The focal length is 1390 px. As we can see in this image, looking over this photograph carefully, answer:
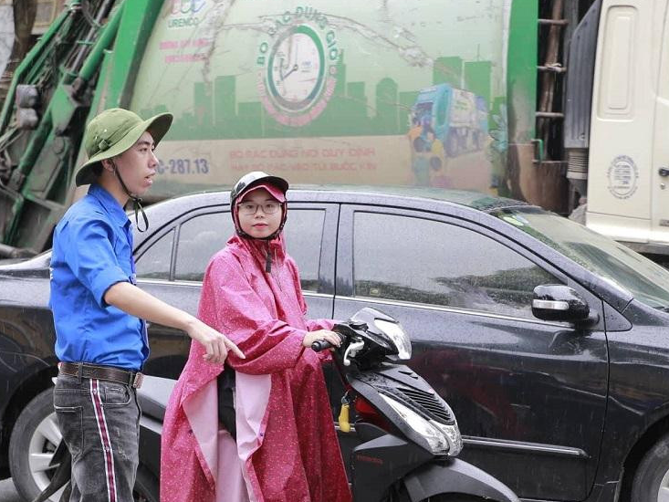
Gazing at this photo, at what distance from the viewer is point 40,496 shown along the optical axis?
180 inches

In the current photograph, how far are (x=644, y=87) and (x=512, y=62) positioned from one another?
3.51 ft

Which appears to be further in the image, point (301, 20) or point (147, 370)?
point (301, 20)

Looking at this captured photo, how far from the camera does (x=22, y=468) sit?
237 inches

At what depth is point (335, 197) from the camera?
5.80 m

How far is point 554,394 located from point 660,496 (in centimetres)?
54

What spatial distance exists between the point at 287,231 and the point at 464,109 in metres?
3.17

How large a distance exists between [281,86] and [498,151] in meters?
1.80

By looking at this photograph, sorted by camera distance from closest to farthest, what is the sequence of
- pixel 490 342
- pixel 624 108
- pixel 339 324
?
pixel 339 324 < pixel 490 342 < pixel 624 108

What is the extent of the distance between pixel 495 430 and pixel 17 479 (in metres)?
2.13

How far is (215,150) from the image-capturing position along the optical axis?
10006mm

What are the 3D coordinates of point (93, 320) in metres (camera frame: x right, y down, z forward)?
(-0.69, 0.20, 3.93)

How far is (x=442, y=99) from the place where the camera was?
8.81 meters

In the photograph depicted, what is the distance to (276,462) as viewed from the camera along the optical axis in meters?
4.45

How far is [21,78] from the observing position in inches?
458

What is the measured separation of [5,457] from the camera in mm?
6101

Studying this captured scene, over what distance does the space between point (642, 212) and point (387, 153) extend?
204 cm

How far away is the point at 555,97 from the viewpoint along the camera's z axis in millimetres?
8657

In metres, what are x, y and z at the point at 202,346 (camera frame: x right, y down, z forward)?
(-0.40, 0.29, 4.16)

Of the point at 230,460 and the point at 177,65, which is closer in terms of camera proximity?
the point at 230,460

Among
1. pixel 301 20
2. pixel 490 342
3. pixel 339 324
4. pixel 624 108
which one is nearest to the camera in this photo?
pixel 339 324

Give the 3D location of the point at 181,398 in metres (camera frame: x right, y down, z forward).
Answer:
(-0.50, 0.48, 4.54)
